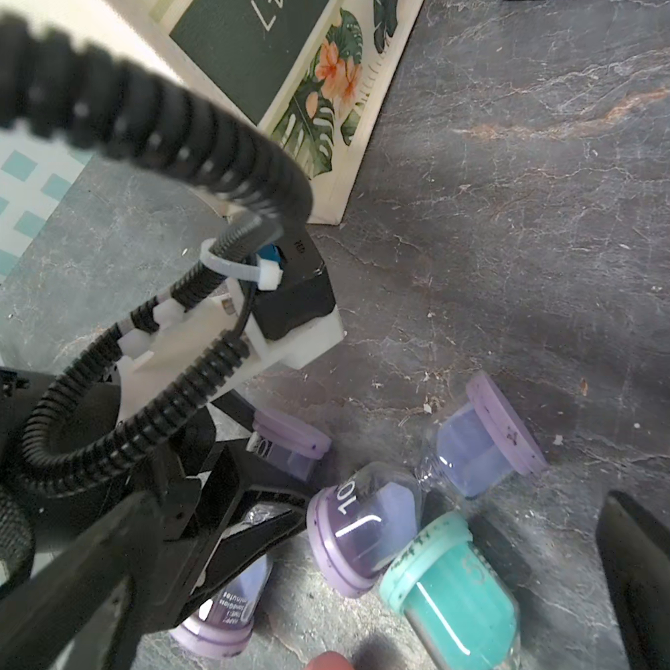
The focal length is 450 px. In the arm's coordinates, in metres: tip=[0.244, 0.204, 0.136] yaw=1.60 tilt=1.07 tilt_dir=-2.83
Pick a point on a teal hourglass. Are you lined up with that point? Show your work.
Teal hourglass: at (449, 598)
Spot straight below the gripper: (519, 545)
Gap right in the picture ≈ -0.021 m
Gap up in the picture ≈ -0.017 m
Picture right, in the arm's axes = (cos(yaw), sin(yaw)) = (cos(1.60), sin(1.60)) = (-0.029, 1.000)
Picture up, in the arm's axes = (-sin(yaw), cos(yaw)) = (-1.000, -0.029)
Move = gap right * picture right + gap up * picture up = -0.021 * (-0.029, 1.000) + (-0.017) * (-1.000, -0.029) = (0.018, -0.021) m
Goal = tip + move = (0.244, 0.204) + (0.018, -0.021) = (0.262, 0.183) m
Distance to move = sqrt(0.018^2 + (-0.021)^2) = 0.028 m
Lined up (within 0.02 m)? 0.028 >= 0.02, so no
